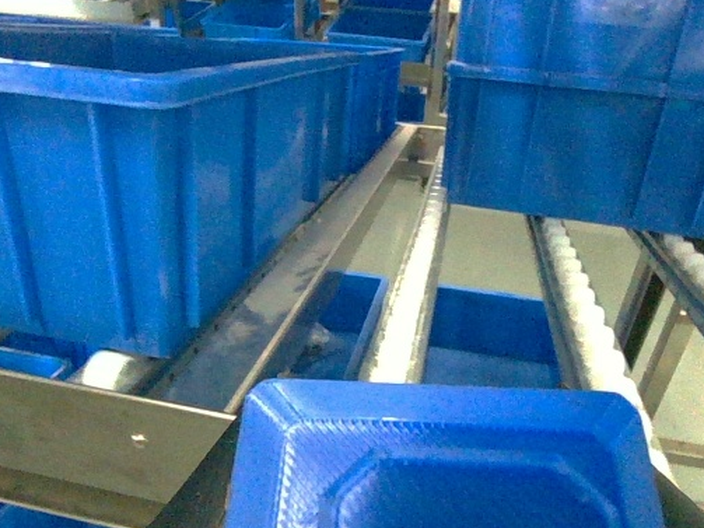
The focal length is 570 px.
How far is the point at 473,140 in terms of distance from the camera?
0.677m

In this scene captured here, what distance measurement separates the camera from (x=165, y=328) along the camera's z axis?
0.341m

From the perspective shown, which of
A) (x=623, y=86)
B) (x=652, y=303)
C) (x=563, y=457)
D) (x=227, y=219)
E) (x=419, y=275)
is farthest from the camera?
(x=652, y=303)

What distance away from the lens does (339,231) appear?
0.538m

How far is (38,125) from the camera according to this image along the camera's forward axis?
298 mm

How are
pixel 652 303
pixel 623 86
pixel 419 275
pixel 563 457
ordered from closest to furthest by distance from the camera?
pixel 563 457 → pixel 419 275 → pixel 623 86 → pixel 652 303

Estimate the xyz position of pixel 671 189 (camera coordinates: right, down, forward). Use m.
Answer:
(0.368, -0.086, 0.642)

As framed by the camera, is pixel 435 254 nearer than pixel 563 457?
No

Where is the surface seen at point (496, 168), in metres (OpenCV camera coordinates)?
(0.174, -0.115, 0.683)

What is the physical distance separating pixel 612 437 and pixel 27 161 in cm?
33.0

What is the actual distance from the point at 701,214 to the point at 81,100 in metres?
0.651

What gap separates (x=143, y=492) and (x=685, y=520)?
0.962 ft

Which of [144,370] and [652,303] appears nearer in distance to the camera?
[144,370]

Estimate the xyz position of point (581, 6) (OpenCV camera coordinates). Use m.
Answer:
(0.243, -0.274, 0.598)

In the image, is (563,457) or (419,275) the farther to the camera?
(419,275)

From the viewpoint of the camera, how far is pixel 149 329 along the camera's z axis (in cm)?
34.0

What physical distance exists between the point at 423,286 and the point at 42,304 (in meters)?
0.289

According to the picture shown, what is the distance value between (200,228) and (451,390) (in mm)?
295

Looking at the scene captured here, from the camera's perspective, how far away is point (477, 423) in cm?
6.3

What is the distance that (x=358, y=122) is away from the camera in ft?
2.475

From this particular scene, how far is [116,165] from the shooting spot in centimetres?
30.2

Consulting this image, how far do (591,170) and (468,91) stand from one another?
0.560ft

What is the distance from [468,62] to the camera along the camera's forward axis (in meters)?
0.651
